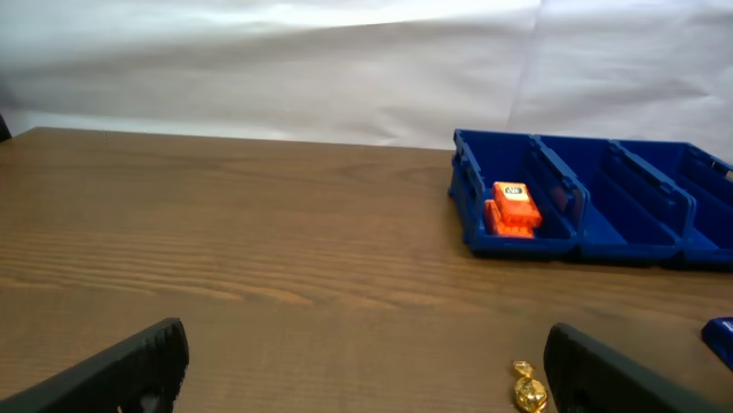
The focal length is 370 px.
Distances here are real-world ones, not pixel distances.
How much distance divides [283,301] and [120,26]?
0.508 meters

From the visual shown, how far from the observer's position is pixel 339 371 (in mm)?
271

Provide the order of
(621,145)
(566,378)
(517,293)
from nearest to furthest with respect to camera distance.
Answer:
1. (566,378)
2. (517,293)
3. (621,145)

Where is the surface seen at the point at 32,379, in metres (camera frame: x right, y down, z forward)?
(-0.226, 0.118, 0.254)

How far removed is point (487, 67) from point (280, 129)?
0.341 meters

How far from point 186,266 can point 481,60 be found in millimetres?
487

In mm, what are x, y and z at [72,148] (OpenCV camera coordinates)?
(-434, -89, 555)

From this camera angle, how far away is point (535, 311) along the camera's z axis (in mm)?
330

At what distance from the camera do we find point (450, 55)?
0.551 m

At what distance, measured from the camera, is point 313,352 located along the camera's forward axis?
0.283 m

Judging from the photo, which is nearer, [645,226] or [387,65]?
[645,226]

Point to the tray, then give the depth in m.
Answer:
[515, 243], 0.368 m

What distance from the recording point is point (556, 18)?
52.1 cm

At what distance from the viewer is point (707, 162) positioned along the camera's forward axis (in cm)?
42.4

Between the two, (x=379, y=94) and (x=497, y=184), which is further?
(x=379, y=94)

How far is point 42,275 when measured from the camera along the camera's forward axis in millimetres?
335

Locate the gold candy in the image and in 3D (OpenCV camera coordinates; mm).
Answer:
[527, 388], at (117, 126, 257)

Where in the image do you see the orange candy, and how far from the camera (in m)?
(514, 209), 0.389 m

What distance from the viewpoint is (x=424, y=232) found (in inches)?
16.64

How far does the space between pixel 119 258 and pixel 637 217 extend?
54.6 centimetres
